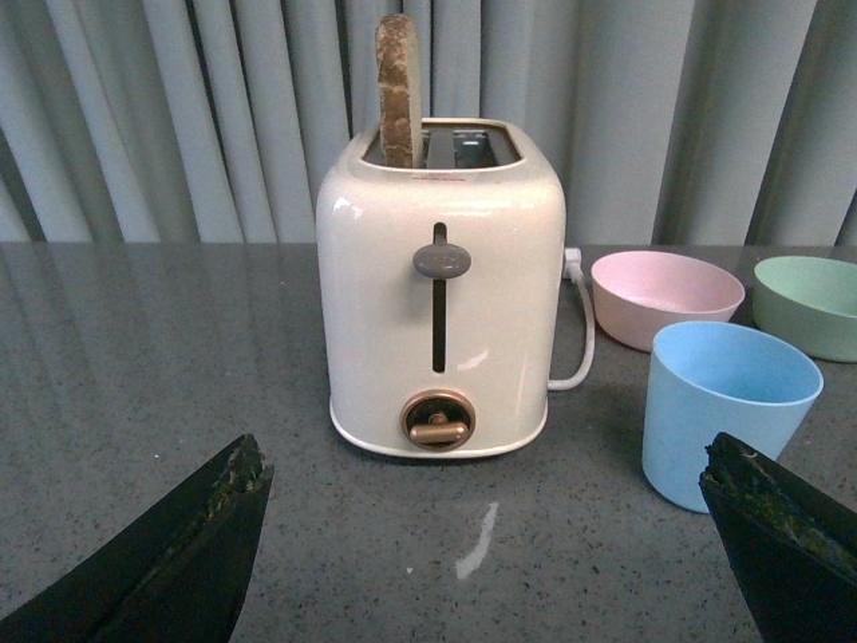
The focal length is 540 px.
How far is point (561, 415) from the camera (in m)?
0.350
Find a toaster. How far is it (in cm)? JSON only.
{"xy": [442, 253], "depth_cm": 22.2}
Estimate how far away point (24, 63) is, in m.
0.551
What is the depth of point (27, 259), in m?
0.582
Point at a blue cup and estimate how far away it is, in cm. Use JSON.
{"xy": [730, 378], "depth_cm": 30.0}
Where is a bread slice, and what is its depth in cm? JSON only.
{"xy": [397, 46], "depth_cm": 28.2}
